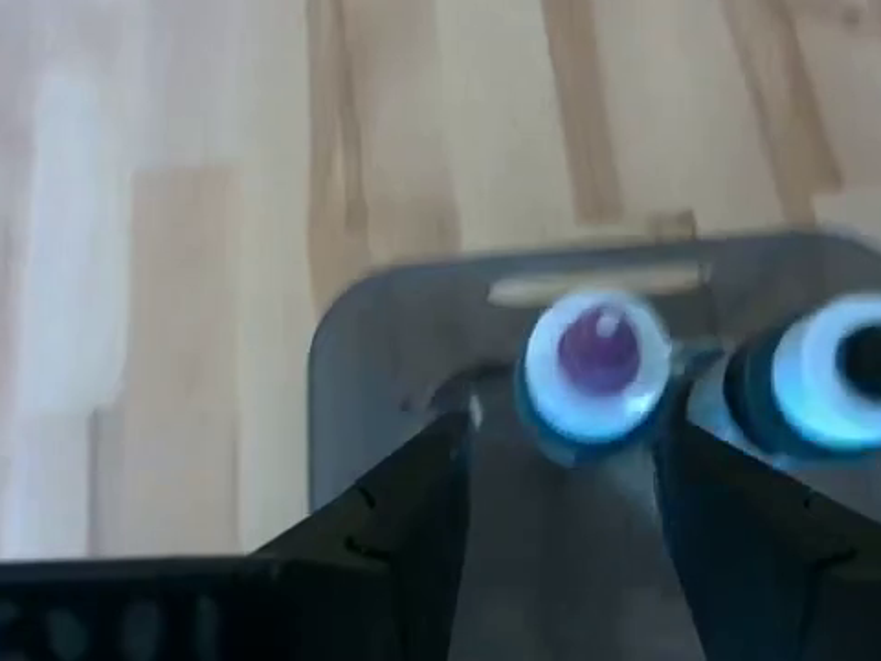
1. Report the distance the small grey tray at pixel (571, 588) lies ahead of the fingertips along the gripper's heading. Measure in mm.
65 mm ahead.
2. Give the vertical distance between the gripper's pointing direction and the small grey tray at pixel (571, 588) in the hand-mounted camera view. Measure in mm.
Looks like 95 mm down.
3. Where is the small grey tray at pixel (571, 588) left-right relative to the gripper fingers, and how far, in mm?
It's 9 mm to the right.
